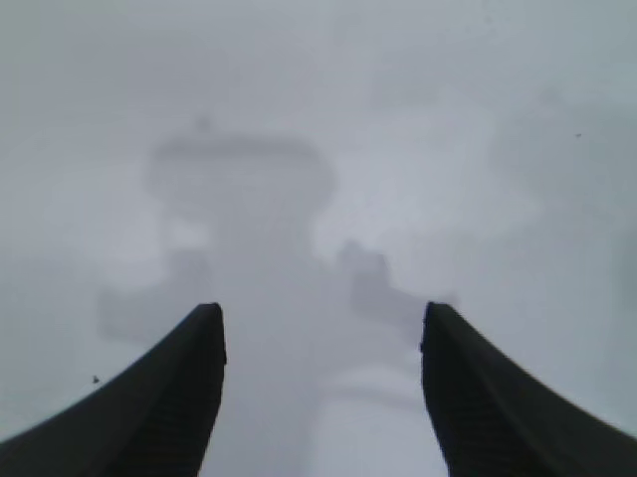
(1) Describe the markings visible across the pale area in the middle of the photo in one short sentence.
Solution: It has soft, blurry grey patches and a few tiny dark specks.
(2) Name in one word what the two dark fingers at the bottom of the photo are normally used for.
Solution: Gripping
(3) Depth reading at the table seen at (239, 199)?
Solution: 0.223 metres
(4) distance camera pixel (172, 291)
Solution: 0.225 metres
(5) Depth check: is pixel (132, 236) in front of pixel (521, 416) from the camera's point of view? Write 1 for yes and 0 for no.
Solution: 0
(6) Please verify whether the lens is less than 0.5 metres from pixel (34, 123). Write 1 for yes and 0 for no.
Solution: 1
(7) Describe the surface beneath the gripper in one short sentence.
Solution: It is a plain, pale grey-white surface with no objects clearly resting on it.
